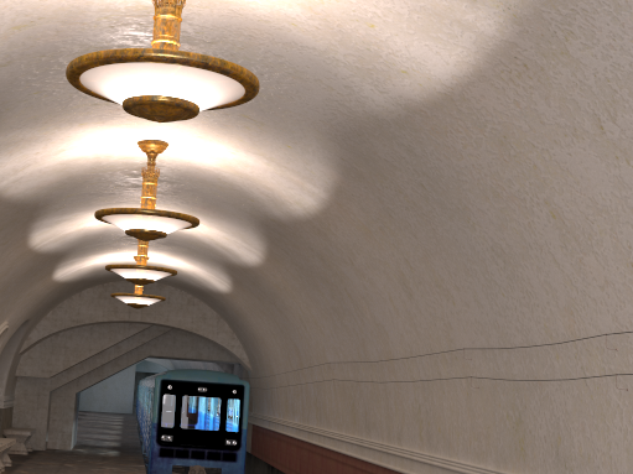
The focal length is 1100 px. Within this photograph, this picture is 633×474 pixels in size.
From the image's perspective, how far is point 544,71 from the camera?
18.2 feet

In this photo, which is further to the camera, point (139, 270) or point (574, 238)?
point (139, 270)

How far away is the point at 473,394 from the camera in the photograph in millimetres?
9291

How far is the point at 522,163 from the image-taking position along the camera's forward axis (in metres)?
6.54

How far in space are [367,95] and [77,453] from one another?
19639mm

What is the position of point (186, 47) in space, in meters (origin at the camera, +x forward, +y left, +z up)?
(7.49, 0.89, 1.30)

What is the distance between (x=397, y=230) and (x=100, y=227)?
7378 mm

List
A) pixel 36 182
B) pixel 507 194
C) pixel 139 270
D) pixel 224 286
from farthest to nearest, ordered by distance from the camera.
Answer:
pixel 224 286, pixel 139 270, pixel 36 182, pixel 507 194

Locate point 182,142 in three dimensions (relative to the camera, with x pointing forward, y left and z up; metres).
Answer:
(10.39, 1.27, 0.90)

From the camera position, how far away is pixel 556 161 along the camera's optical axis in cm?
616

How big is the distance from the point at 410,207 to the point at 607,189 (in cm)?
293

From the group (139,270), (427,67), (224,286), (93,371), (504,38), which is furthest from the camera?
(93,371)

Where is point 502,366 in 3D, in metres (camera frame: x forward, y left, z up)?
(8.49, -1.39, -0.98)

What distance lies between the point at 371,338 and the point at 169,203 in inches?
128

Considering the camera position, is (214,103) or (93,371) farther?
(93,371)

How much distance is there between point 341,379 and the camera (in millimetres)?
14750

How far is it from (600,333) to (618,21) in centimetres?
245

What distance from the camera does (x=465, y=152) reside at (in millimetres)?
7076

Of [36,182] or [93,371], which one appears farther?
[93,371]

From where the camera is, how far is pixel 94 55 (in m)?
5.25

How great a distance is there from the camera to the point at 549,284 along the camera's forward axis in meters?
7.16

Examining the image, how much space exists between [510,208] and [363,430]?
23.1ft

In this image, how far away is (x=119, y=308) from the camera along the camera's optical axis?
80.0ft
